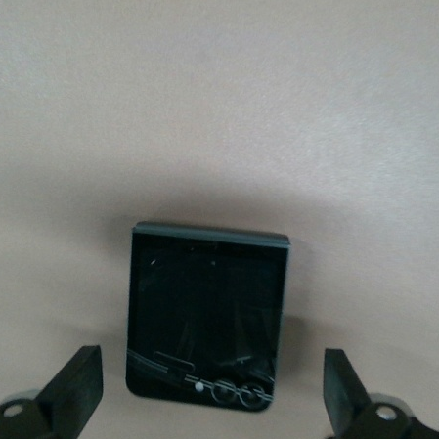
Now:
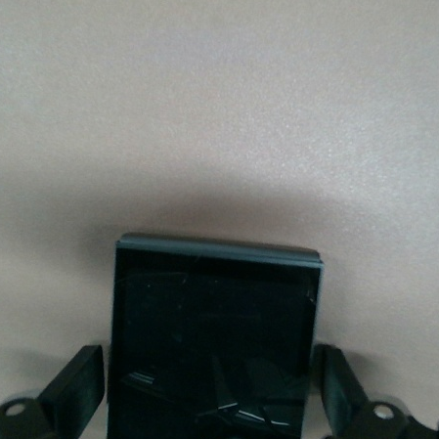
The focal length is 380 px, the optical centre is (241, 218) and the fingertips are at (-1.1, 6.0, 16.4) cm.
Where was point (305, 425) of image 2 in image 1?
[279, 375]
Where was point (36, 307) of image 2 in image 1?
[67, 281]
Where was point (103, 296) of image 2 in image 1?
[121, 272]
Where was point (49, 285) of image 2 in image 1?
[77, 263]
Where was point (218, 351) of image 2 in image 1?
[208, 313]
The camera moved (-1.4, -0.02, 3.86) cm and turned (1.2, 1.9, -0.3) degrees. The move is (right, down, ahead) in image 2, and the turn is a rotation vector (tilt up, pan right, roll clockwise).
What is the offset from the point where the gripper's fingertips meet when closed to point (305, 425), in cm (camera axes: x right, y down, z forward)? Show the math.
Match in image 1: (279, 375)
Lens distortion: small
Corrected for the turn = (279, 375) rotated by (-1.2, -1.9, 0.3) degrees = (266, 384)
Disparity in y = 384 - 425 = -41 px
Pixels from centre = 384 - 218 = 166 px
Depth = (focal length * move down - pixels from centre * move ahead) / disparity = (380 * (-0.02) - 166 * 3.86) / (-41) = (-7.6 - 640.76) / (-41) = -648.36 / (-41) = 15.8 cm
Right of the camera = (x - centre x) * depth / focal length = (305 - 241) * 15.8 / 380 = 2.7 cm
Down from the camera = (y - centre y) * depth / focal length = (425 - 218) * 15.8 / 380 = 8.6 cm
Offset = (right, down, depth) - fingertips = (2.7, 8.6, 15.8) - (-1.1, 6.0, 16.4) = (3.8, 2.6, -0.6) cm
If I closed now, would that point be between the fingertips? no
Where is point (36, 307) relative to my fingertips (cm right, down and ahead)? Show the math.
Match in image 1: (67, 281)
Lens distortion: small
Corrected for the turn = (67, 281) rotated by (-1.2, -1.9, 0.3) degrees = (50, 289)
Disparity in y = 289 - 307 = -18 px
Pixels from centre = 289 - 218 = 71 px
Depth = (focal length * move down - pixels from centre * move ahead) / disparity = (380 * (-0.02) - 71 * 3.86) / (-18) = (-7.6 - 274.06) / (-18) = -281.66 / (-18) = 15.6 cm
Right of the camera = (x - centre x) * depth / focal length = (36 - 241) * 15.6 / 380 = -8.4 cm
Down from the camera = (y - centre y) * depth / focal length = (307 - 218) * 15.6 / 380 = 3.7 cm
Offset = (right, down, depth) - fingertips = (-8.4, 3.7, 15.6) - (-1.1, 6.0, 16.4) = (-7.3, -2.3, -0.8) cm
If I closed now, would that point be between the fingertips? no
